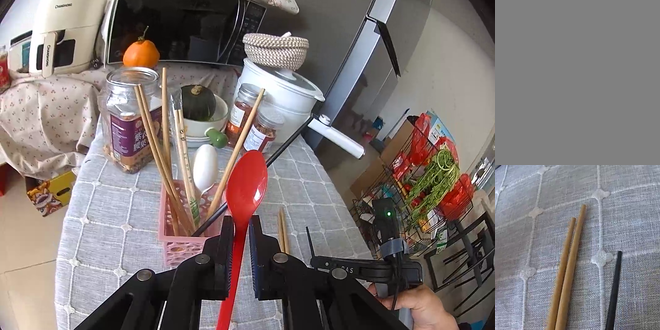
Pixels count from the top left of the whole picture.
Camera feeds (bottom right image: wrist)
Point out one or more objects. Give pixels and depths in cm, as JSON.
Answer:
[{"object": "black chopstick", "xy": [614, 294], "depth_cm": 13.0}]

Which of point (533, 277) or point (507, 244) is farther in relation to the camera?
point (507, 244)

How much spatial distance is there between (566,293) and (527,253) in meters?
0.066

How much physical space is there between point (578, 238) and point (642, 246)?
5.5 centimetres

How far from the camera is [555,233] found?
0.615ft

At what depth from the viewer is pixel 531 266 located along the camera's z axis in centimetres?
18.1

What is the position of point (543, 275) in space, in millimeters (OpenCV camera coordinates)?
(-30, 24, 171)

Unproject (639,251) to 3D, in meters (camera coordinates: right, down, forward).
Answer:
(0.048, 0.002, 0.145)

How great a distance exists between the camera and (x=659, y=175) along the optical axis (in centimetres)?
17.1

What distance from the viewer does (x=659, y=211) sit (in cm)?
15.4

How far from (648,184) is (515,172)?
200 millimetres

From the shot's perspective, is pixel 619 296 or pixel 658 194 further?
pixel 658 194

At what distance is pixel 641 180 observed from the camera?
0.176 metres

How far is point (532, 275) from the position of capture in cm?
17.6

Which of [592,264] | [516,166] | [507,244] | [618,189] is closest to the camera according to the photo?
[592,264]

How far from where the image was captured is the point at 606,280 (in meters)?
0.145

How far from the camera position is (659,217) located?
5.96 inches

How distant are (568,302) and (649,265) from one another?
6.9 cm
